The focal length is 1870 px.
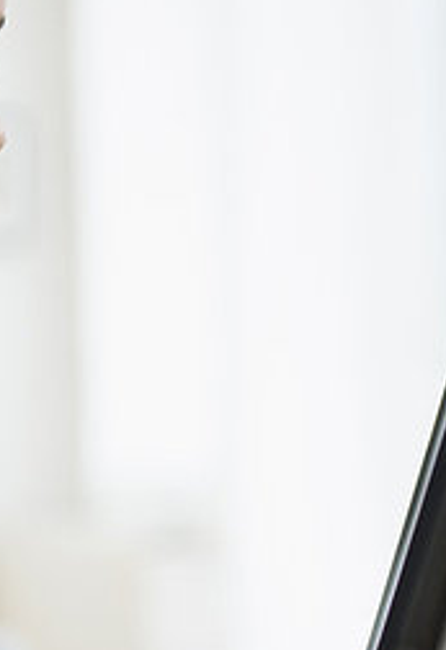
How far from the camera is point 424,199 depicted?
397 centimetres

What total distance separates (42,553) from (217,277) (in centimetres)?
93

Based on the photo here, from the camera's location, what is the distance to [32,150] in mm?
5467

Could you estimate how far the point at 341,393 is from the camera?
13.9 ft

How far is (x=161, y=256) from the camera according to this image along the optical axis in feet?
16.5

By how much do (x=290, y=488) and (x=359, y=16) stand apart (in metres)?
1.10

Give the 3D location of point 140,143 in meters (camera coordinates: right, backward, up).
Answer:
(-0.22, -5.11, 0.49)

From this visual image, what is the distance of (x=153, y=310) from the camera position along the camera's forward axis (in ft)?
16.6

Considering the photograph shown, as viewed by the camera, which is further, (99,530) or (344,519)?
(99,530)

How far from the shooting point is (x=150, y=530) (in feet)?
16.4

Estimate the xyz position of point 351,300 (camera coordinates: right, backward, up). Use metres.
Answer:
(0.29, -4.20, 0.05)

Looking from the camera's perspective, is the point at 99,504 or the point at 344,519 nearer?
the point at 344,519

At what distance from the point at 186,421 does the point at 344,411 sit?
2.75 feet

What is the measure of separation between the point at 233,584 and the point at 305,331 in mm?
720

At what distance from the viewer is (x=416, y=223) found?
401 cm

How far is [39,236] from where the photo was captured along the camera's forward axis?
18.1 ft

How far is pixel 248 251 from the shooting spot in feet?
15.1

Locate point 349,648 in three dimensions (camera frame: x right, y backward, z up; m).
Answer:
(0.29, -4.30, -0.75)

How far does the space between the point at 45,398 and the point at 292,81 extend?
1.52 metres

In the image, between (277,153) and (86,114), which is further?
(86,114)

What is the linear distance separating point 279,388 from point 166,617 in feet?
2.30
